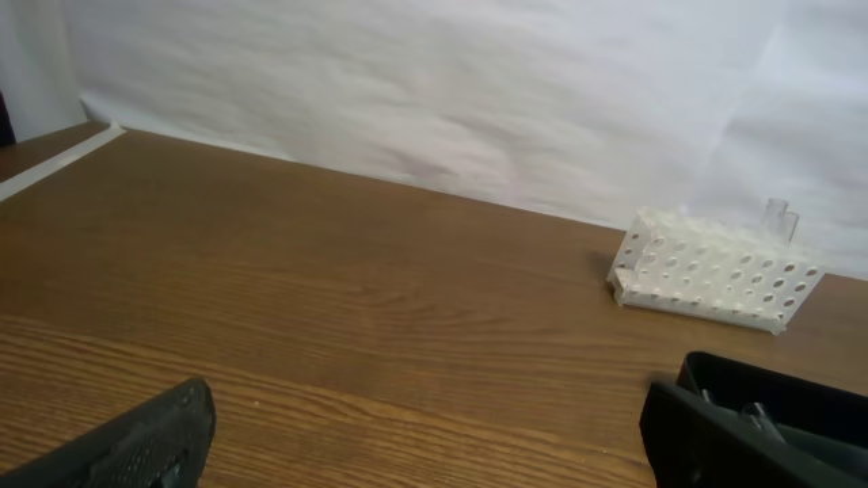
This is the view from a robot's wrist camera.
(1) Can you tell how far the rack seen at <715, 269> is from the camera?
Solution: 0.438 meters
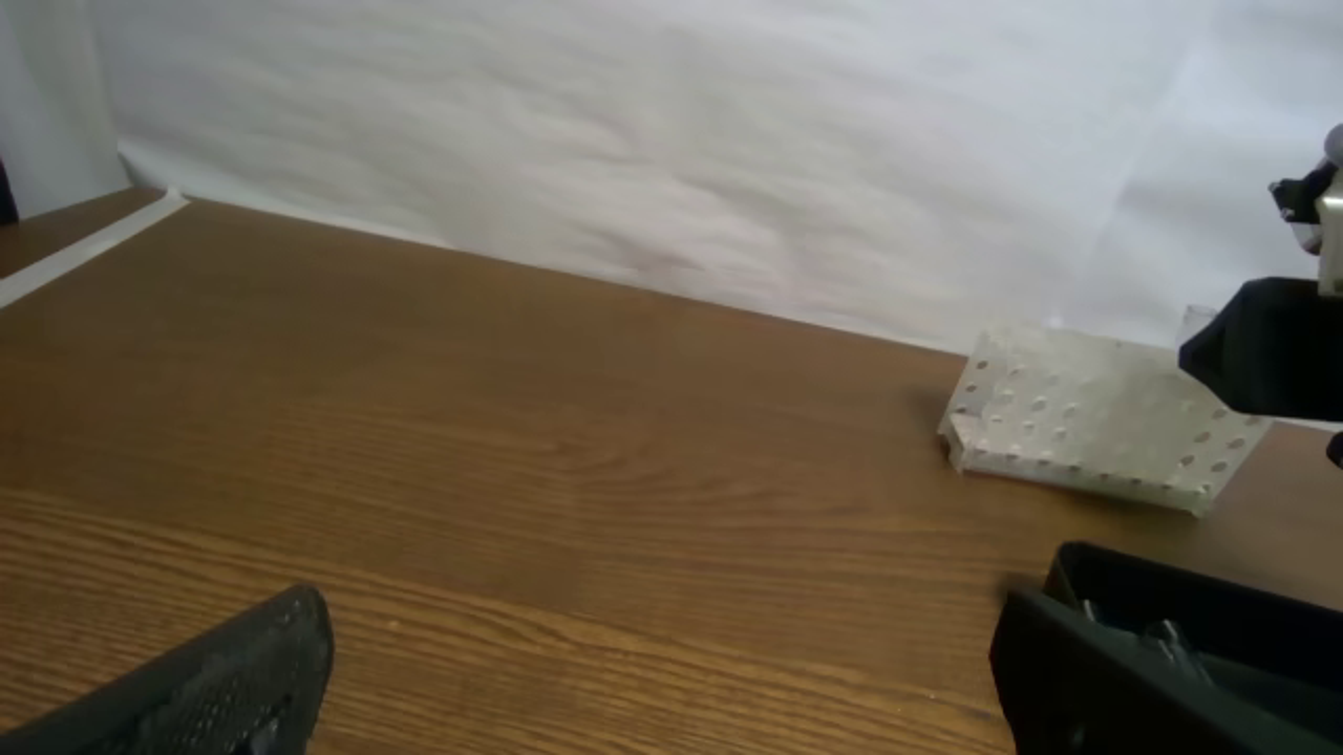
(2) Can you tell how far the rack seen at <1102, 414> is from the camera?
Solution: 0.439 meters
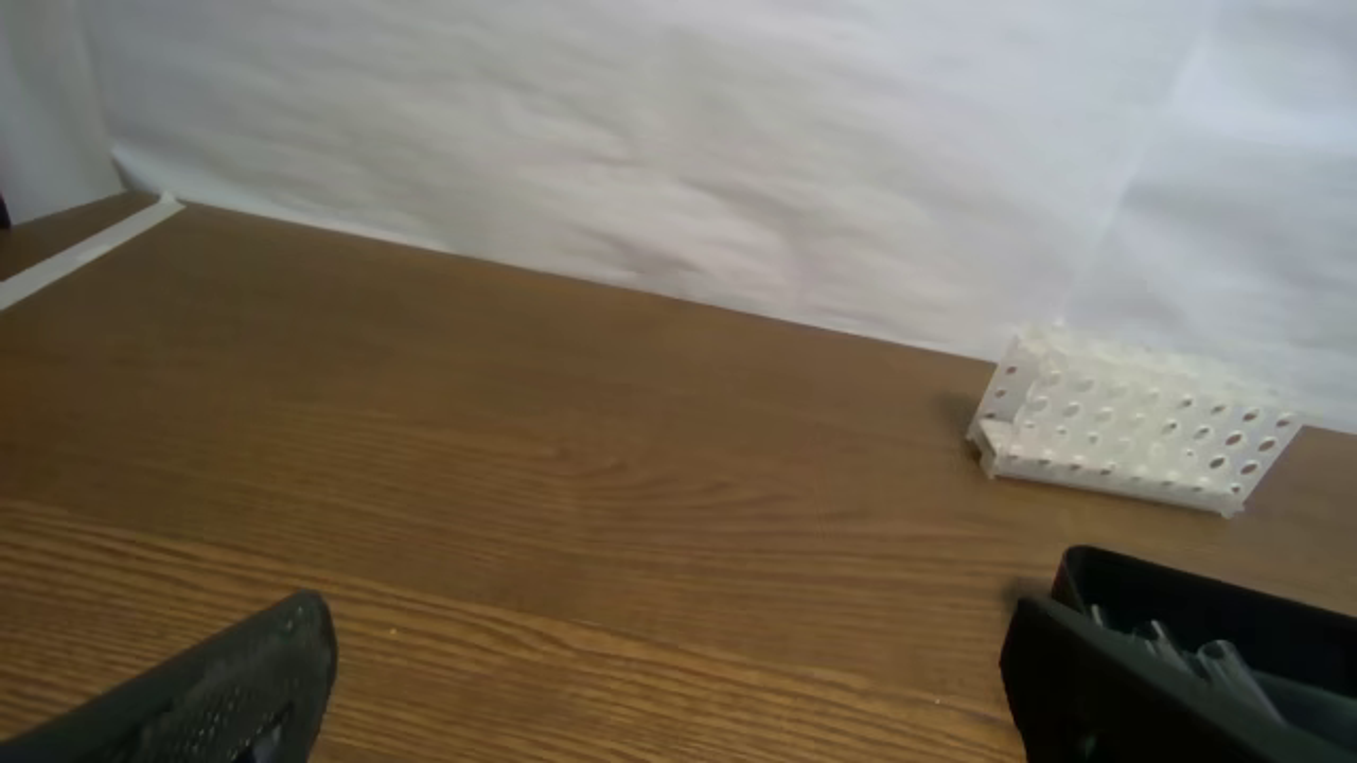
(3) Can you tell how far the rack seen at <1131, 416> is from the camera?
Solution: 0.439 meters
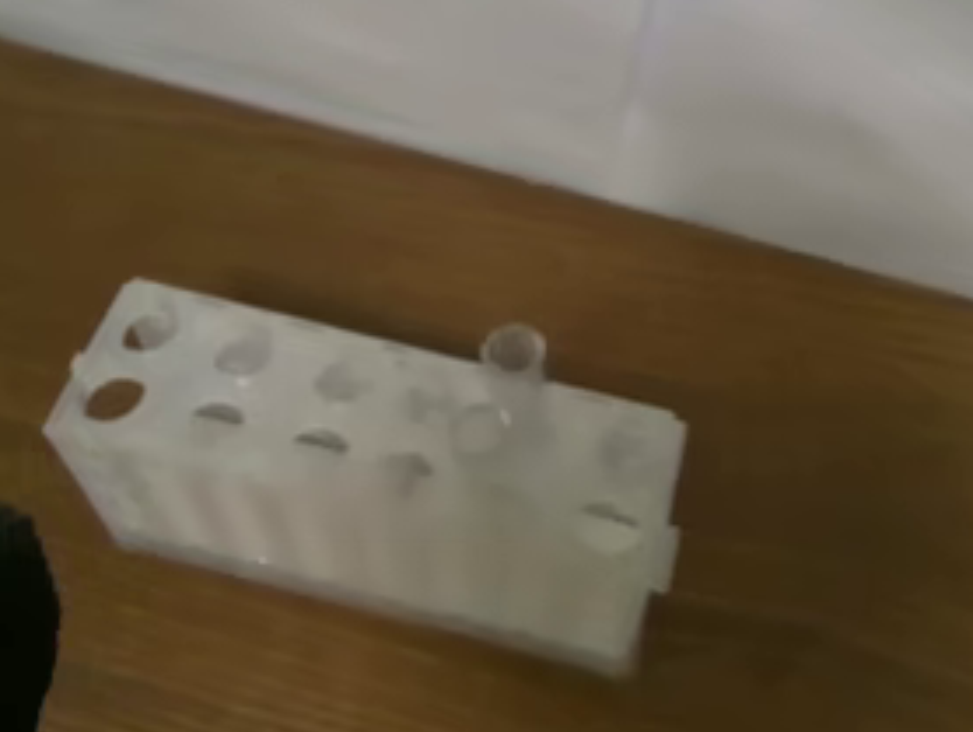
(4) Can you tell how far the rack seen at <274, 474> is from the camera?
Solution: 0.327 meters
